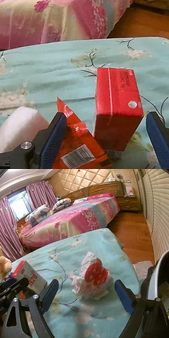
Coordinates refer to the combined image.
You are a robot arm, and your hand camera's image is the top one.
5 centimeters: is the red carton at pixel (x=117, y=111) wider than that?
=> no
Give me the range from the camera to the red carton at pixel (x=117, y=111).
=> 9.9 centimeters
